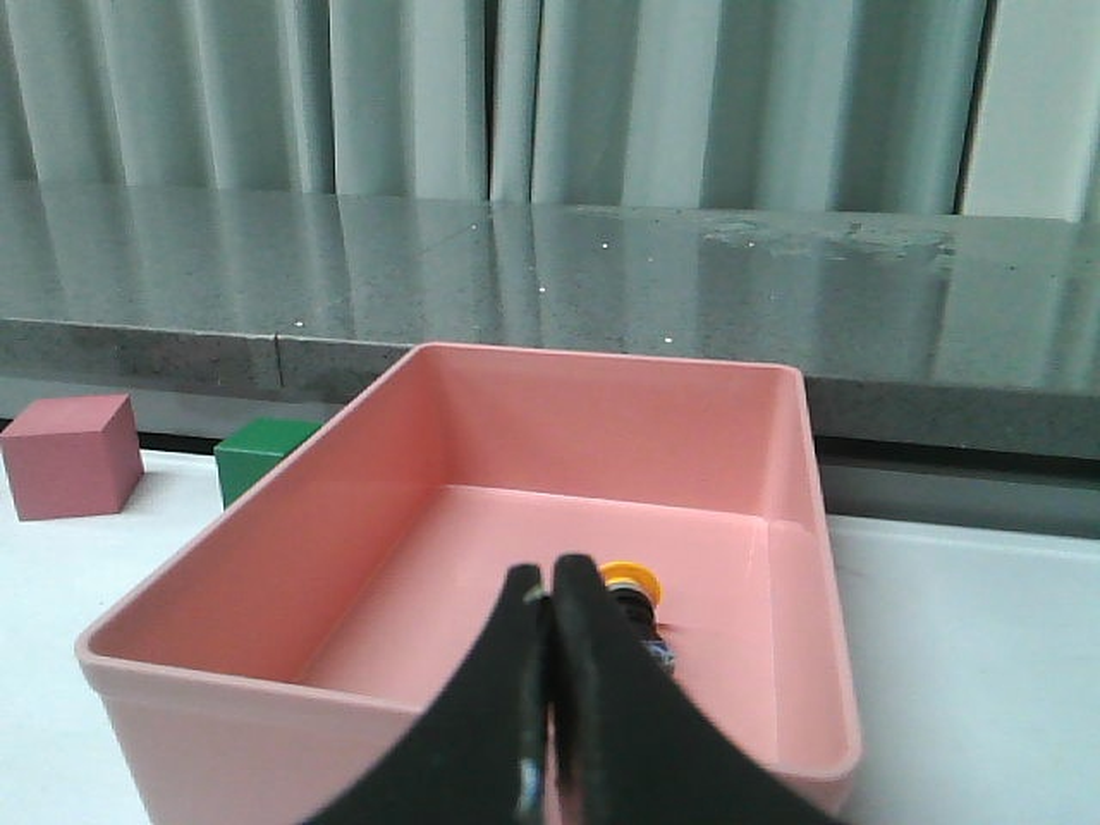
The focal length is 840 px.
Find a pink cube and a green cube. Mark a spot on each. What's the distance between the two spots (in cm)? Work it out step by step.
Pink cube: at (71, 447), depth ≈ 53.4 cm
Green cube: at (246, 456), depth ≈ 51.8 cm
Difference across the image ≈ 11.5 cm
Depth difference = 53.4 - 51.8 = 1.6 cm
Distance = √(difference across the image² + depth difference²) = √(11.5² + 1.6²) = 11.6 cm
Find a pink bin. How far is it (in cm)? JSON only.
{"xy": [284, 648], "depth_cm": 38.2}
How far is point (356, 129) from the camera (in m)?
1.16
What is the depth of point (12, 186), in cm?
127.9
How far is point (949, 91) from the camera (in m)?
0.97
